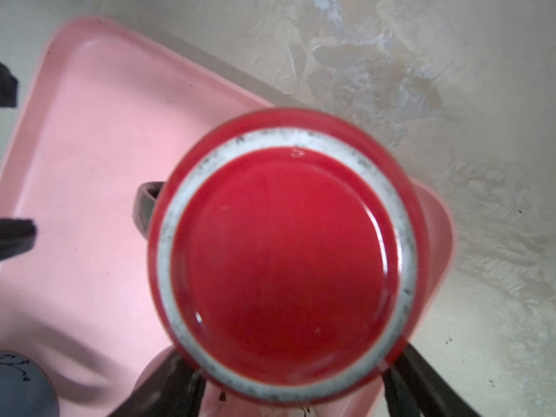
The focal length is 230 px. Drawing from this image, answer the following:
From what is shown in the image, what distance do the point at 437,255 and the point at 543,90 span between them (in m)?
0.109

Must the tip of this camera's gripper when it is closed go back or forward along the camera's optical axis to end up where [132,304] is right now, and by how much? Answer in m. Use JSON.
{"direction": "forward", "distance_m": 0.073}

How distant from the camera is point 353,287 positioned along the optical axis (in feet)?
0.206

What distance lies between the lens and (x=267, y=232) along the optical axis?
0.215ft

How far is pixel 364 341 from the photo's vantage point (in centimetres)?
6.2

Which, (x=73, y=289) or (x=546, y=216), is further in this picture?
(x=73, y=289)

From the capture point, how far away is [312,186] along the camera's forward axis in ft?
0.204

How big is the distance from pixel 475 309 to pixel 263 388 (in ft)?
0.486

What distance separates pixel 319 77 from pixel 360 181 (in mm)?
109

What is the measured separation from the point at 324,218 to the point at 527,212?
154 mm

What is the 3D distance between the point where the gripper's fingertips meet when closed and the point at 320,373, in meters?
0.032

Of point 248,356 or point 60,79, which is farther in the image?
point 60,79

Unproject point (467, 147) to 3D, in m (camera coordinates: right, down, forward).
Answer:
(0.115, -0.035, 0.133)

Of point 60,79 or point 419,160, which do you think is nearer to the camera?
point 419,160

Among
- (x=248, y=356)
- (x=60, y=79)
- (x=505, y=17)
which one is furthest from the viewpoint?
(x=60, y=79)

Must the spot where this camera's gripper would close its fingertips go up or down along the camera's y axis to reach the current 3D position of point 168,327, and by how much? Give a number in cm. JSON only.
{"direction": "up", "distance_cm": 1.8}

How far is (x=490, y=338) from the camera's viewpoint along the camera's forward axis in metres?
0.139

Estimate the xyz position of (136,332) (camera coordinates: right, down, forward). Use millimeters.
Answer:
(-96, 79, 169)

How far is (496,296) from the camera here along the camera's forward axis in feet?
0.447

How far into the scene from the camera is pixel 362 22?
0.137 meters

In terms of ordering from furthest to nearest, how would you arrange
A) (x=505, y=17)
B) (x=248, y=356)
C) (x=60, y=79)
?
(x=60, y=79), (x=505, y=17), (x=248, y=356)

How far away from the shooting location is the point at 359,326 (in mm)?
63

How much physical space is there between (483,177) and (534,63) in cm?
6.7

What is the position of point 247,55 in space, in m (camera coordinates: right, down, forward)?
(-0.018, -0.090, 0.148)

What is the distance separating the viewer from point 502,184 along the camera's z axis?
13.1 cm

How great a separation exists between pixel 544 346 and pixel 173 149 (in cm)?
26.1

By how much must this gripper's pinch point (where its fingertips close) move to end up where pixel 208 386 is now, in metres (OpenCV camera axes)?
(-0.046, 0.047, 0.045)
